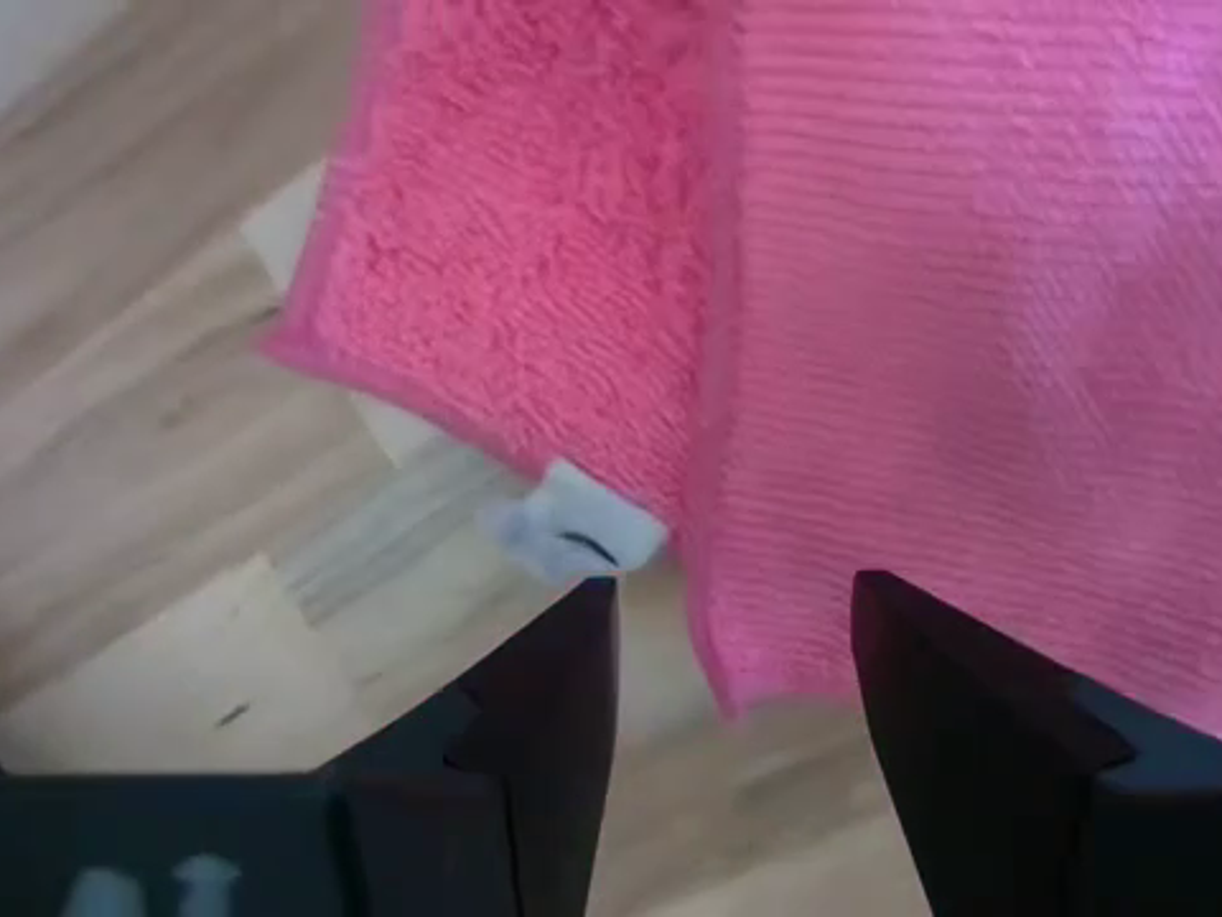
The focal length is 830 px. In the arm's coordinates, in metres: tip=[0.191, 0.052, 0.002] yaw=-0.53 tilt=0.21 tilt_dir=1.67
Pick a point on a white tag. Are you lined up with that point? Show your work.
White tag: at (579, 520)
Where the gripper would land: (733, 582)
Error right in the picture ≈ -0.024 m
Error up in the picture ≈ 0.007 m
Picture right, in the arm's axes = (cos(yaw), sin(yaw)) = (cos(-0.53), sin(-0.53)) = (0.863, -0.506)
Picture up, in the arm's axes = (-sin(yaw), cos(yaw)) = (0.506, 0.863)
Move = error right * picture right + error up * picture up = -0.024 * (0.863, -0.506) + 0.007 * (0.506, 0.863) = (-0.017, 0.018) m
Goal = tip + move = (0.191, 0.052) + (-0.017, 0.018) = (0.174, 0.070) m
Distance to move = sqrt((-0.017)^2 + 0.018^2) = 0.025 m
Lined up (within 0.02 m)? 0.025 >= 0.02, so no
